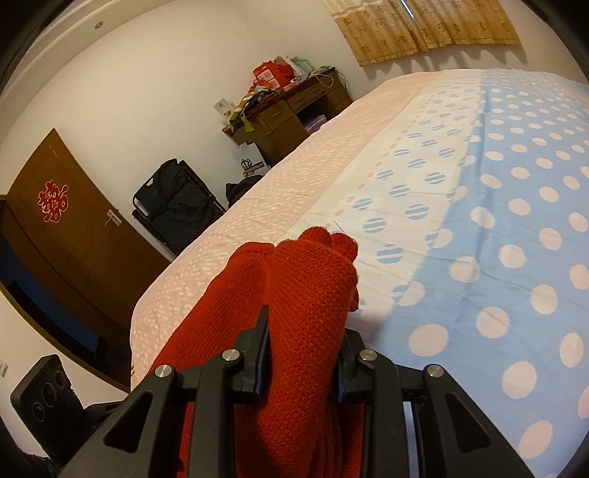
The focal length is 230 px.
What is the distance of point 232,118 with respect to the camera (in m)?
1.51

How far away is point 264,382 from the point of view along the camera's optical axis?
0.07 m

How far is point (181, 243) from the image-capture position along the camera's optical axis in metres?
1.68

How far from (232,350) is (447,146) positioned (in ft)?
1.31

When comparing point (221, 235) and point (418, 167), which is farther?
point (221, 235)

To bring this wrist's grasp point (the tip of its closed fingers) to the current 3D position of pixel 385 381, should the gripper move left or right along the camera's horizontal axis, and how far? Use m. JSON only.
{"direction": "right", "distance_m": 0.028}

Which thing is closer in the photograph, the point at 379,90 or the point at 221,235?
the point at 221,235

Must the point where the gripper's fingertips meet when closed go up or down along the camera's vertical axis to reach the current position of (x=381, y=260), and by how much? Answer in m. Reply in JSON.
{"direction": "up", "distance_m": 0.029}

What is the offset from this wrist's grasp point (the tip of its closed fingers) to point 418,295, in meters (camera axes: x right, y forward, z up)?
(0.106, 0.047, -0.001)

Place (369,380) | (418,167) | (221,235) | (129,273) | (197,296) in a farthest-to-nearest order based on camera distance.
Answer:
1. (129,273)
2. (221,235)
3. (197,296)
4. (418,167)
5. (369,380)

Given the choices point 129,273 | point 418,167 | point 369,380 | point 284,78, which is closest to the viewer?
point 369,380

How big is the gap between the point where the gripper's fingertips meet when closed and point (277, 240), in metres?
0.24

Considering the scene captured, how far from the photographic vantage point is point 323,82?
1.64 metres

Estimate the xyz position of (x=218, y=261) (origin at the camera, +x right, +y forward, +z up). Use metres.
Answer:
(-0.146, 0.410, -0.015)

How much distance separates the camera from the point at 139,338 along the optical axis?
38.2 centimetres

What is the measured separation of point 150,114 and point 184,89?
396mm

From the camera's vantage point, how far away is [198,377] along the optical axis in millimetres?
67

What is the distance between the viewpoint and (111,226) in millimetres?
1306

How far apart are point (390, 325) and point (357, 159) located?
33.9 cm

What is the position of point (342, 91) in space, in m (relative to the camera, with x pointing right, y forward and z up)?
(0.454, 1.788, 1.600)

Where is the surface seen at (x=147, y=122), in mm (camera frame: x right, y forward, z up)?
(-1296, 1404, 1135)

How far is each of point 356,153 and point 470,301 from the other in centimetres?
36.8

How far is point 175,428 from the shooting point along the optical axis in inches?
1.98

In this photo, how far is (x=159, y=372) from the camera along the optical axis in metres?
0.06

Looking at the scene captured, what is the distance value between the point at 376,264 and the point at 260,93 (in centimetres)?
174.9

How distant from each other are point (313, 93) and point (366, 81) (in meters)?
0.58

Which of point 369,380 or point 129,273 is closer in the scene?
point 369,380
